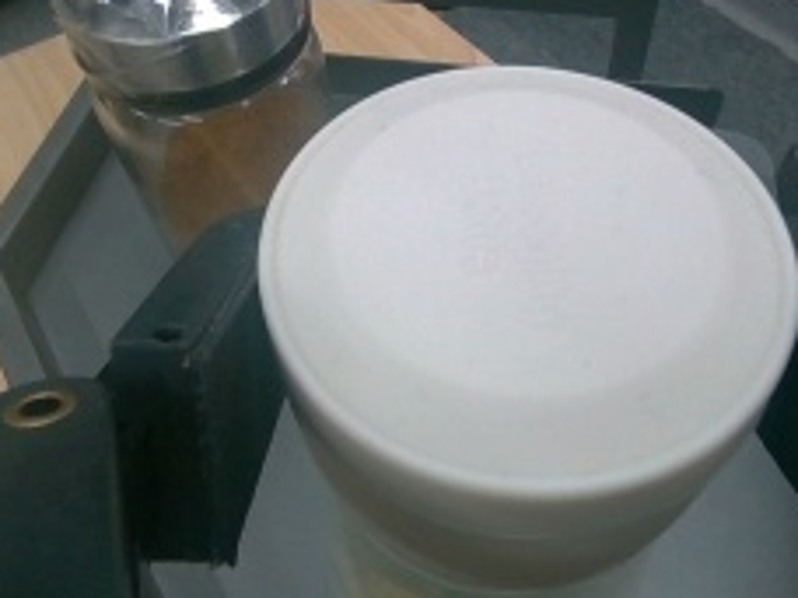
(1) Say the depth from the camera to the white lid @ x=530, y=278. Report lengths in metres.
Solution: 0.081 m
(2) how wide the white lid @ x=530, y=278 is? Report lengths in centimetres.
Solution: 5.6 cm
